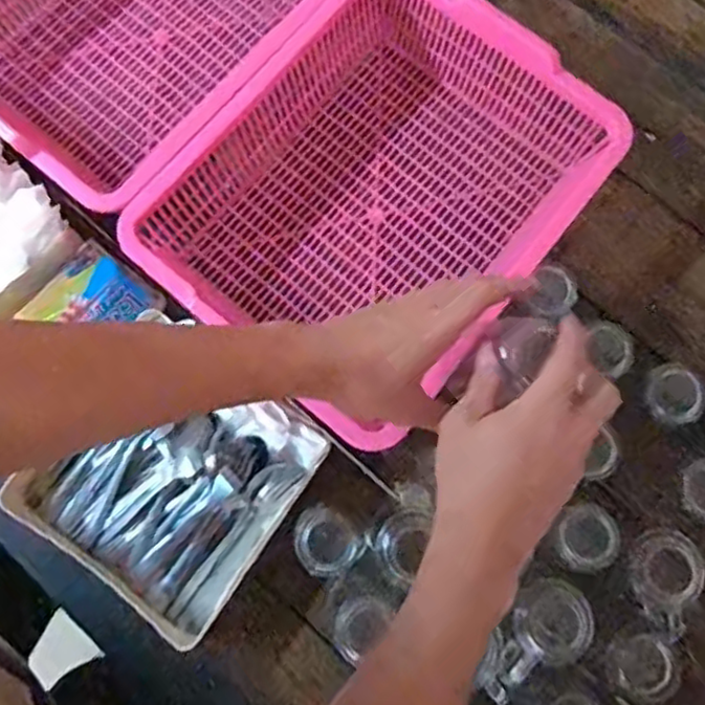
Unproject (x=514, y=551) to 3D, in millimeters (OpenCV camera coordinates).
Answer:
(93, 111, 416)

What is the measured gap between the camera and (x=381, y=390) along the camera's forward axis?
455 millimetres

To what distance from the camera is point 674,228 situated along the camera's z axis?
715 millimetres

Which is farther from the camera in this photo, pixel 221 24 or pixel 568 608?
pixel 221 24

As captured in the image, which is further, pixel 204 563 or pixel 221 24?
pixel 221 24

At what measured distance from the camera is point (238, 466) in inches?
24.48

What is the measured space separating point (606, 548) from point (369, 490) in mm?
205

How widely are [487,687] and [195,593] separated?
0.256 m

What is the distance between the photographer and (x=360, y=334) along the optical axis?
0.459 m

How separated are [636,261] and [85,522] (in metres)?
0.580

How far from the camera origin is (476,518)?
0.415 m

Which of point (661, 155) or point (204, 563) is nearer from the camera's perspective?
point (204, 563)

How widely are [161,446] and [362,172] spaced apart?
0.329 m

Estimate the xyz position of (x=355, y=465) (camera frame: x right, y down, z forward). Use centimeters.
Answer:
(0.3, 10.2, 66.8)

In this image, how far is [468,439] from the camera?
43.7cm

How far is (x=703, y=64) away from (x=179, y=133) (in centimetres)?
57.8

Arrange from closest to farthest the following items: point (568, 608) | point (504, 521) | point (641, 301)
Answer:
point (504, 521), point (568, 608), point (641, 301)

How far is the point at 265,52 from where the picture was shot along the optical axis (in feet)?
2.104

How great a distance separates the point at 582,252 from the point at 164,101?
1.537 feet

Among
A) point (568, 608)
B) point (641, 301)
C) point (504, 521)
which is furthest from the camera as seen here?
point (641, 301)

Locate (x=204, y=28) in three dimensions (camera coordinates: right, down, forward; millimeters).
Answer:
(-162, -355, 735)

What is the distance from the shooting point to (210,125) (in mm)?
621

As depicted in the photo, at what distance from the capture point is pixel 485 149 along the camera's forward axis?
2.248 ft
